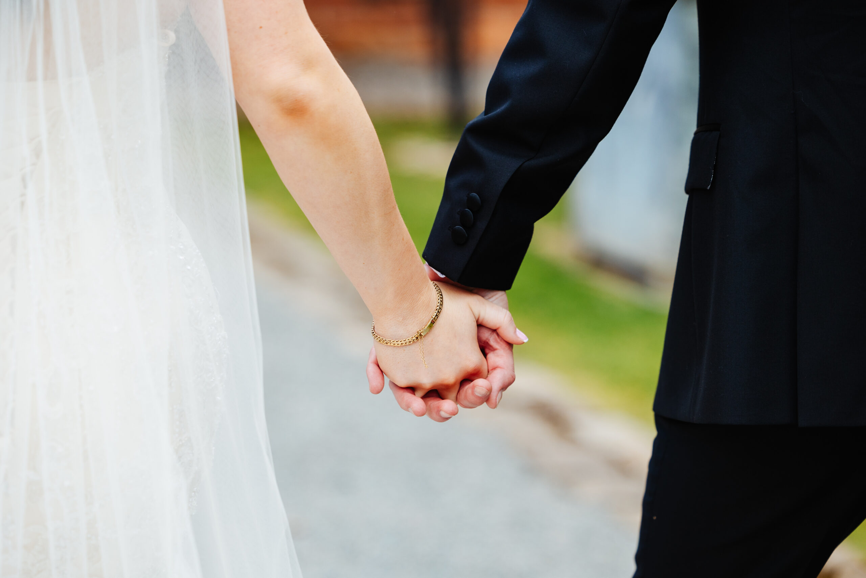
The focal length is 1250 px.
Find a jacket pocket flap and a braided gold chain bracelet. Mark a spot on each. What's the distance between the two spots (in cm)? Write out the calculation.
Jacket pocket flap: pixel (702, 159), depth ≈ 96.9 cm
Braided gold chain bracelet: pixel (417, 333), depth ≈ 104.3 cm
Offset across the image ≈ 26.1 cm
Depth offset = 104.3 - 96.9 = 7.4 cm
Distance = √(offset across the image² + depth offset²) = √(26.1² + 7.4²) = 27.1 cm
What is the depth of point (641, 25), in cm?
99.1
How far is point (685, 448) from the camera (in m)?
1.004
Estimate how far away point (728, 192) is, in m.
0.952
